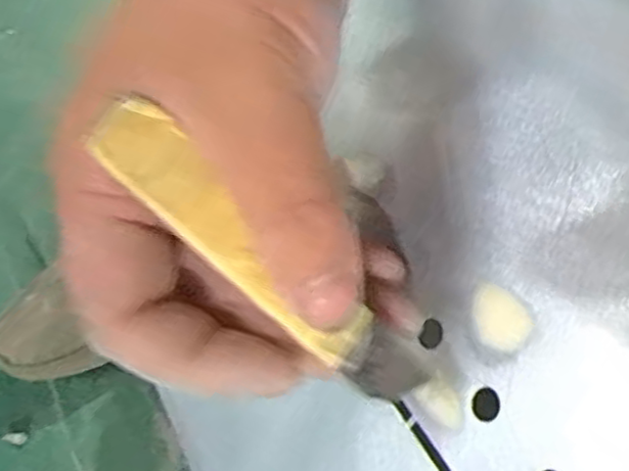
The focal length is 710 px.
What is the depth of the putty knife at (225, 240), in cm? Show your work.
Edge pixels: (106, 112), (401, 397)
Real size across the line of sight ≈ 10.2 cm
Size in the image = √((401 − 106)² + (397 − 112)²) = 410 px
Depth = focal length × real size / size in the image = 710 × 10.2 / 410 = 17.7 cm
